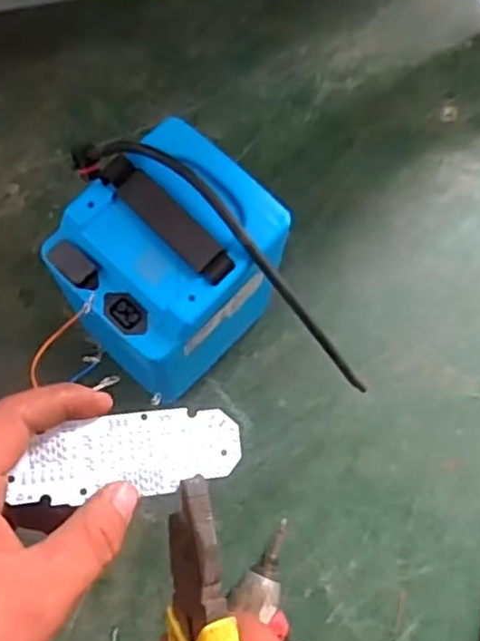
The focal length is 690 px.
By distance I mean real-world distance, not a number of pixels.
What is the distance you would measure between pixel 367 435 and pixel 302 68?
502mm

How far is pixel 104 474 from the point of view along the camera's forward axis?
0.981 ft

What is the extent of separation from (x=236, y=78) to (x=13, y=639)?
2.761 feet

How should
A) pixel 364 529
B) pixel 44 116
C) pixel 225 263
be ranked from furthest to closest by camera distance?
pixel 44 116 > pixel 364 529 > pixel 225 263

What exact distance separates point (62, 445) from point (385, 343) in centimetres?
62.0

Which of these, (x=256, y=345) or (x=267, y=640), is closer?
(x=267, y=640)

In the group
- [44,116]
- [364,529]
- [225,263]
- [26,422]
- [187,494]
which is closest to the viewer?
[26,422]

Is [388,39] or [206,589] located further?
[388,39]

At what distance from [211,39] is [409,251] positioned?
398 millimetres

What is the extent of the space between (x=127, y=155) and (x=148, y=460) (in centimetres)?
36.0

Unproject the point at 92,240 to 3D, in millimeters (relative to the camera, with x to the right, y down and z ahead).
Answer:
(-129, -70, 595)

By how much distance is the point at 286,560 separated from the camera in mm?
784

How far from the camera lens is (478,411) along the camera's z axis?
0.830m

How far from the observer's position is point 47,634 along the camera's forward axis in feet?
0.811

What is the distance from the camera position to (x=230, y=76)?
0.948 metres

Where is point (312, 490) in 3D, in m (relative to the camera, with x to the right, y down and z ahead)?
(0.085, 0.202, 0.814)

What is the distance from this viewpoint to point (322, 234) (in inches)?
35.22

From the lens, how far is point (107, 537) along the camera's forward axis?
0.271m

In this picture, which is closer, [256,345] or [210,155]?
[210,155]

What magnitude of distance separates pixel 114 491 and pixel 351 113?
2.484ft

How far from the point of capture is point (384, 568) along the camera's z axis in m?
0.779

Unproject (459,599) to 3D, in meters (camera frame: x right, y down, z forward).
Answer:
(0.244, 0.312, 0.776)

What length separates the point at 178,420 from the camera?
1.030 ft
